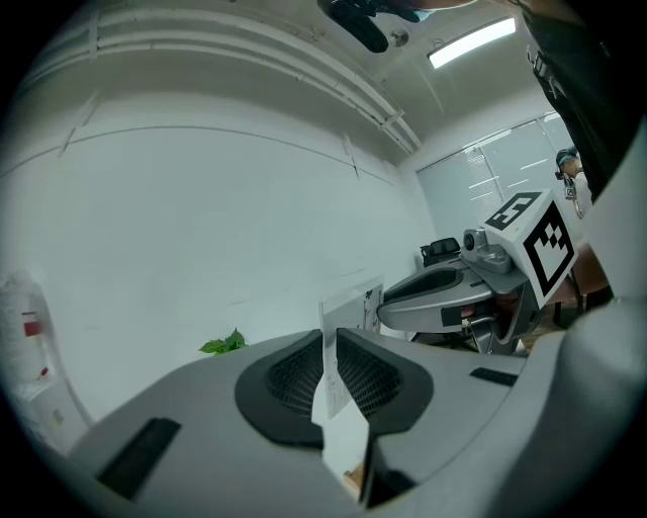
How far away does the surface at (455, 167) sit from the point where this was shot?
1.607 meters from the camera.
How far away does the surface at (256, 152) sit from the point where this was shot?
0.828 meters from the camera.
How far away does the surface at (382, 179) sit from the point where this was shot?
1.761 meters from the camera.
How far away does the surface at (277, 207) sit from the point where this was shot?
0.862 meters from the camera.
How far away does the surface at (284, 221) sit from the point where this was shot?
0.873 meters from the camera.
